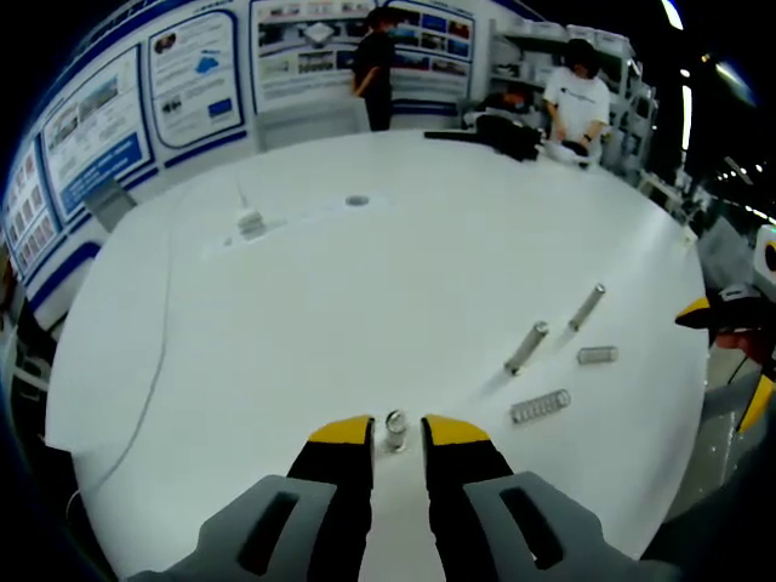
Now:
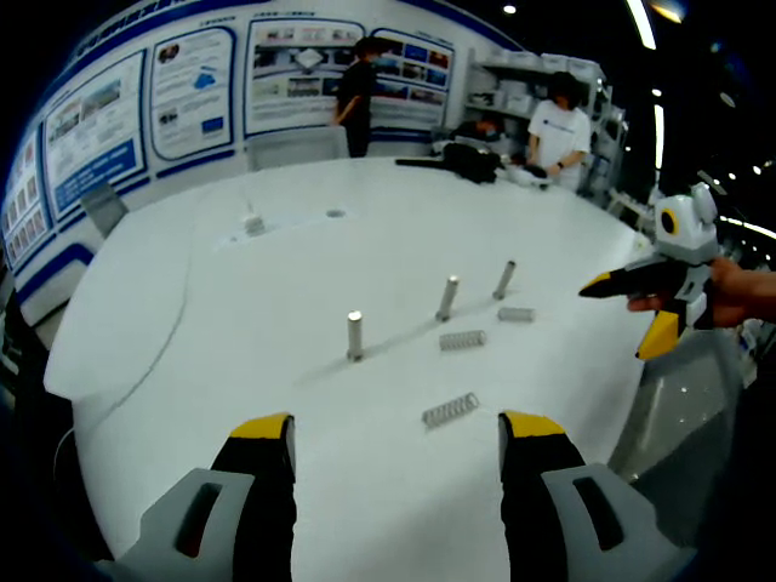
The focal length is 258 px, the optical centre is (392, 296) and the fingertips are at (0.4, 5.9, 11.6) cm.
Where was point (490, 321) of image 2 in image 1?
[569, 367]
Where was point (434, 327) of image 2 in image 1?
[501, 386]
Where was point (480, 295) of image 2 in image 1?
[553, 328]
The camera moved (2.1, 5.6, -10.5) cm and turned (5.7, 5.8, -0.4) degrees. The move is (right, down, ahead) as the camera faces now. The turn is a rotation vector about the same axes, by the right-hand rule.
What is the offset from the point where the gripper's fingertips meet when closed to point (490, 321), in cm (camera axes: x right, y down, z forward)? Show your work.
Match in image 1: (569, 367)
Lens distortion: too large to triangulate
Depth by eye ~ 30.7 cm
Right of the camera ~ 12.3 cm
Down from the camera ~ 3.2 cm
From the fingertips = (right, down, depth) - fingertips = (12.3, 3.2, 30.7) - (0.4, 5.9, 11.6) = (11.9, -2.7, 19.1) cm
If I closed now, would that point be between the fingertips? no
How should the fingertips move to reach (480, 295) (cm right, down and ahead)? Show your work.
Match in image 1: (553, 328)
Lens distortion: significant, but it mostly cancels in the depth
With the camera's turn undone = (553, 328) rotated by (-5.7, -5.8, 0.4) degrees = (521, 353)
Disparity in y = 353 - 295 = 58 px
Pixels from centre = 353 - 296 = 57 px
Depth = (focal length * move down - pixels from centre * move ahead) / disparity = (258 * 5.6 - 57 * (-10.5)) / 58 = (1444.8 - (-598.5)) / 58 = 2043.3 / 58 = 35.2 cm
Right of the camera ~ 12.5 cm
Down from the camera ~ -0.2 cm
From the fingertips = (right, down, depth) - fingertips = (12.5, -0.2, 35.2) - (0.4, 5.9, 11.6) = (12.1, -6.1, 23.6) cm
If I closed now, would that point be between the fingertips? no
